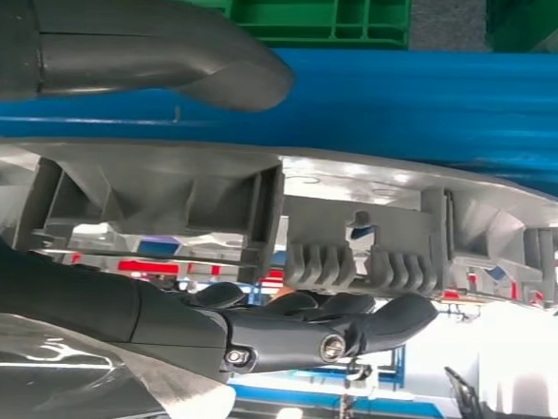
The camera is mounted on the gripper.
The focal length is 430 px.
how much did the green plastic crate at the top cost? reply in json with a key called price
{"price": "can't tell from the photo"}
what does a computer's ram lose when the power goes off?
the data stored in it
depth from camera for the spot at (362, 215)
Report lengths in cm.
20.1 centimetres
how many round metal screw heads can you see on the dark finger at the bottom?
there are two screw heads on it.
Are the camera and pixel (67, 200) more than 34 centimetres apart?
No
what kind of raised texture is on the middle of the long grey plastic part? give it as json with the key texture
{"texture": "a row of curved, wavy ridges"}
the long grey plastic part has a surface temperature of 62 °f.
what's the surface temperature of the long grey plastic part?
the long grey plastic part is at 62 °f.
